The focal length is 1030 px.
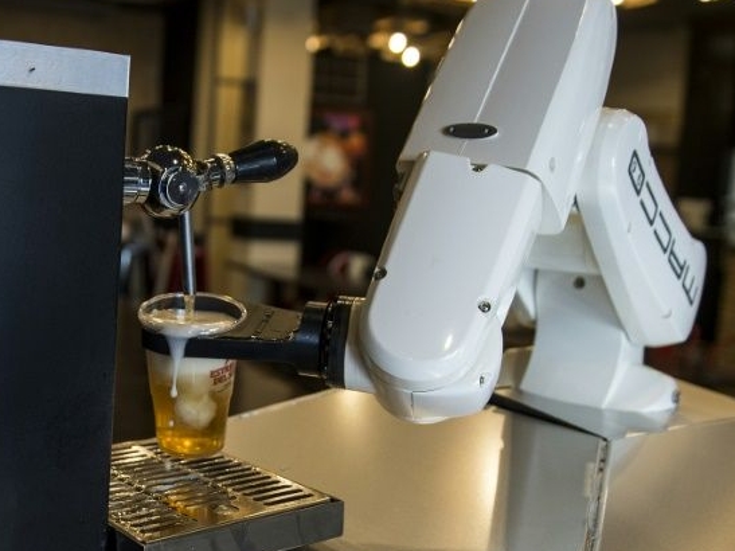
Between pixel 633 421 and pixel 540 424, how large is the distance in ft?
0.37

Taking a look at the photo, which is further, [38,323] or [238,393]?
[238,393]

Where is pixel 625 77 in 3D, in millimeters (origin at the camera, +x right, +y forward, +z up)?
(2142, 8594, 1646)

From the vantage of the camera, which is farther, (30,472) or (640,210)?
(640,210)

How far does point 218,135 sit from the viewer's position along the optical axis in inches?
279

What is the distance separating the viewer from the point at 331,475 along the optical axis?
1085 millimetres

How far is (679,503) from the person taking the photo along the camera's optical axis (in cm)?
103

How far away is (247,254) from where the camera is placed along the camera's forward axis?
6.51 meters

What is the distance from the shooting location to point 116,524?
30.6 inches

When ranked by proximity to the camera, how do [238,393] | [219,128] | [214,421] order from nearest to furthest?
[214,421]
[238,393]
[219,128]

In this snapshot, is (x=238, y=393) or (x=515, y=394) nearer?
(x=515, y=394)

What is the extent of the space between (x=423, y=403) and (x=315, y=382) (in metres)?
1.44

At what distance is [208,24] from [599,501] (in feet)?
21.7

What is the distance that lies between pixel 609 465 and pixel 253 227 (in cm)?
551

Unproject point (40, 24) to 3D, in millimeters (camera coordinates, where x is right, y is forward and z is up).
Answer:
(-2411, 7608, 1850)

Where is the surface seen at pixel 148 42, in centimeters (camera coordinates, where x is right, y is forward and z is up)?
(-168, 789, 178)

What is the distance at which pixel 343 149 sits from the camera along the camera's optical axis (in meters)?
7.40

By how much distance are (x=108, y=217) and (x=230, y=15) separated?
645 cm

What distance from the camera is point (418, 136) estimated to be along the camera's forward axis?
3.04 feet

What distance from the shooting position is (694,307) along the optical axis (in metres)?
1.30

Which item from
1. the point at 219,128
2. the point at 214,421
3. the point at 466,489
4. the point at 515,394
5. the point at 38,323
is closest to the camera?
the point at 38,323

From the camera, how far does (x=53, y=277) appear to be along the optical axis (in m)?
0.70

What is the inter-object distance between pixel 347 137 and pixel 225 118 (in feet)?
2.98
